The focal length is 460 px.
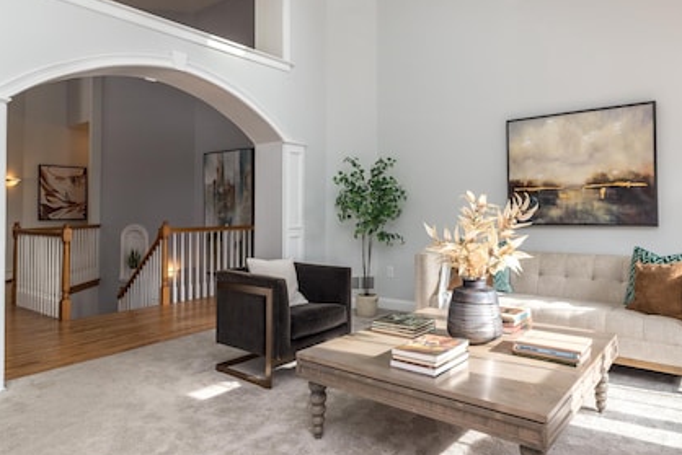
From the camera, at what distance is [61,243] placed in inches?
216

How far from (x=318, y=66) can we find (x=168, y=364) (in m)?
3.54

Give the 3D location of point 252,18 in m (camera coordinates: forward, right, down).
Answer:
(7.51, -1.39, -3.39)

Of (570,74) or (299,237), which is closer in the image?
(570,74)

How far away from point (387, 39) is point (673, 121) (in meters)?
3.20

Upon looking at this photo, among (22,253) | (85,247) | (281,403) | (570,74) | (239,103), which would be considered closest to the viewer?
(281,403)

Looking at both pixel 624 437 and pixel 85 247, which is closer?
pixel 624 437

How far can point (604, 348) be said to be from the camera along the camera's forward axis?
2300 millimetres

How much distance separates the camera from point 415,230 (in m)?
5.22

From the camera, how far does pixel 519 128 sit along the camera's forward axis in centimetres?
431

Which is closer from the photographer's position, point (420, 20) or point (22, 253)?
point (420, 20)

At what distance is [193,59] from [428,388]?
362cm

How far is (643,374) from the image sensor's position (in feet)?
10.1

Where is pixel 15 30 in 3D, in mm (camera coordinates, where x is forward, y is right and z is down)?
(3319, -2143, -1333)

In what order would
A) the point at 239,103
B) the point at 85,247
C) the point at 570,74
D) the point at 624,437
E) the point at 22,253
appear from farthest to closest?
the point at 85,247 > the point at 22,253 > the point at 239,103 > the point at 570,74 > the point at 624,437

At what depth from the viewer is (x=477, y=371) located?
6.75ft

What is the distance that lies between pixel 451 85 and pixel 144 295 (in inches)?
197

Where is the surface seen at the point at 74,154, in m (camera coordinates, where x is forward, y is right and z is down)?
(9.63, -5.07, -1.46)

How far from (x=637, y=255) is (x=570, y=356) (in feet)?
5.96

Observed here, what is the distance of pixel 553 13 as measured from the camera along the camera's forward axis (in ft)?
13.2

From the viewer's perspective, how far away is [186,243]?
21.2ft

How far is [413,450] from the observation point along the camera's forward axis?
2.25m

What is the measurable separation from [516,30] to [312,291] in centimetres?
319
